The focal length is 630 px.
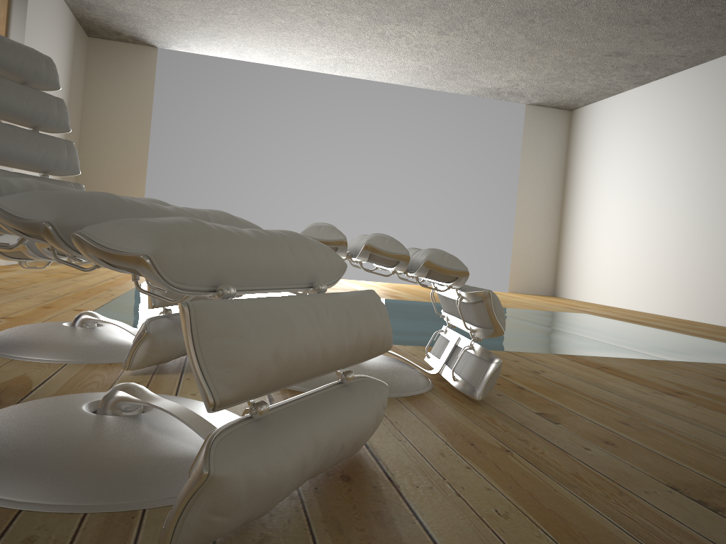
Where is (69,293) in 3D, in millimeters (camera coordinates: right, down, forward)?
(-1567, 216, 3359)

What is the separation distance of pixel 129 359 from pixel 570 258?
7155mm

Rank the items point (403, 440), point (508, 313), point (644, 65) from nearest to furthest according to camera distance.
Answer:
point (403, 440), point (508, 313), point (644, 65)

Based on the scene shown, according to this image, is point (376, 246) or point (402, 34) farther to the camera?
point (402, 34)

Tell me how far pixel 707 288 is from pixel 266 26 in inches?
189

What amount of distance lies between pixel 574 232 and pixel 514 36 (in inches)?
121

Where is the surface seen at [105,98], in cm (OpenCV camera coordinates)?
(-287, -172, 701)

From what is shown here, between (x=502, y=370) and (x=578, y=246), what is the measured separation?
19.8 ft

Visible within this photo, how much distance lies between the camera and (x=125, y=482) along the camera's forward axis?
867 mm

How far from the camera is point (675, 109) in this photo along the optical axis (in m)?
6.33

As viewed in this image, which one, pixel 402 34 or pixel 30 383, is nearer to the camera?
pixel 30 383

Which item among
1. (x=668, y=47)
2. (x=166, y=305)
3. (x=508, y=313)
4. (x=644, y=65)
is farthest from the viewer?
(x=644, y=65)

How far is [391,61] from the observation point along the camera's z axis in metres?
6.85

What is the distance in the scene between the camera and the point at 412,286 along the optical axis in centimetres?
743

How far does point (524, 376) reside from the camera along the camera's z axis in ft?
6.95

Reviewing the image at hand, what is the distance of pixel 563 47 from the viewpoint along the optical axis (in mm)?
5924

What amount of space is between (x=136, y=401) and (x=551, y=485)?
72 cm

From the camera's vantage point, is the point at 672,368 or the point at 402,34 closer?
the point at 672,368

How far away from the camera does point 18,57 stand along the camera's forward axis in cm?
206

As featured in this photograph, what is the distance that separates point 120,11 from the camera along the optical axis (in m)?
6.05

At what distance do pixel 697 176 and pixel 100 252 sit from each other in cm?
629

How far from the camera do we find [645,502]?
104cm

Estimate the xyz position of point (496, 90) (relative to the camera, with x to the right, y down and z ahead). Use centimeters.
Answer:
(162, -197, 760)
